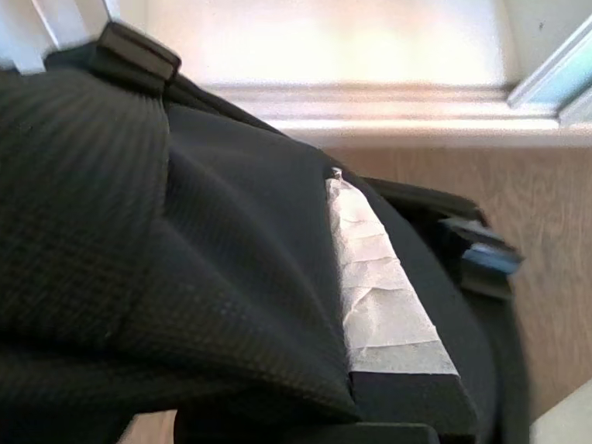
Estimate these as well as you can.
Find the depth of the point at x=394, y=12. (in cm) Number only. 107.2
Give the depth of the point at x=562, y=46 relative to the camera. (in cm) Number only. 86.9
For this image, is the point at x=435, y=95 less than 45 cm away from the camera? Answer yes or no. No
the depth at the point at x=300, y=1? (in cm) Number only. 105.2
Less than 55 cm between the lens and the point at x=444, y=74? Answer yes or no. No
What's the camera's distance to the point at x=222, y=39? (in cm) Number only. 100.6
